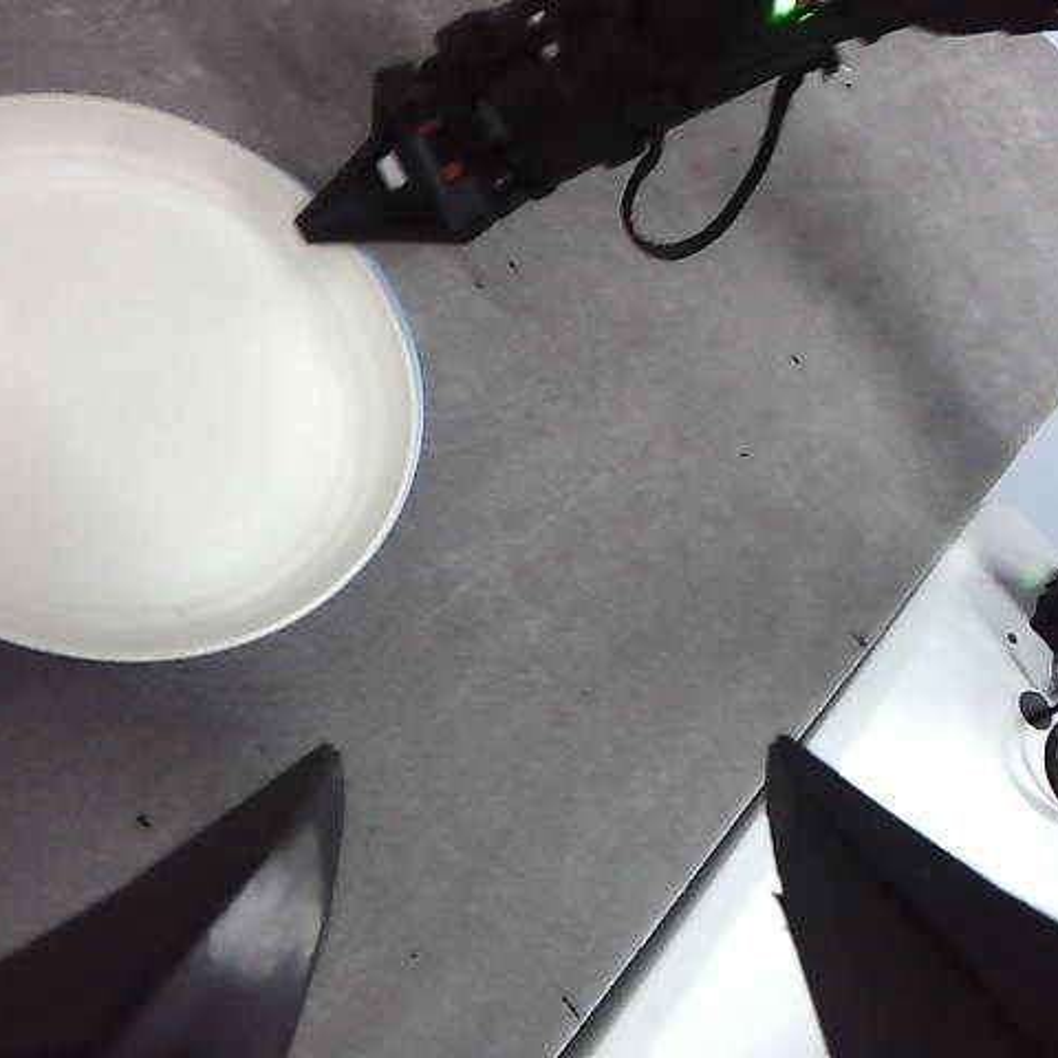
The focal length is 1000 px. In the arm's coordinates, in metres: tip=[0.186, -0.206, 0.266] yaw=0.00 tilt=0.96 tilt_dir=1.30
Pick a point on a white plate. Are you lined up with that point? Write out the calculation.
White plate: pixel (133, 408)
Spot straight below the gripper: (297, 1004)
Error right in the image ≈ -0.085 m
Error up in the image ≈ 0.176 m
Image right, in the arm's axes = (cos(yaw), sin(yaw)) = (cos(0.00), sin(0.00)) = (1.000, 0.000)
Image up, in the arm's axes = (-sin(yaw), cos(yaw)) = (0.000, 1.000)
Move = error right × image right + error up × image up = -0.085 × (1.000, 0.000) + 0.176 × (0.000, 1.000) = (-0.085, 0.176) m
New position = tip + move = (0.186, -0.206) + (-0.085, 0.176) = (0.101, -0.030) m
Length of the move = √((-0.085)² + 0.176²) = 0.195 m
Lined up (within 0.02 m)? 0.195 ≥ 0.02, so no
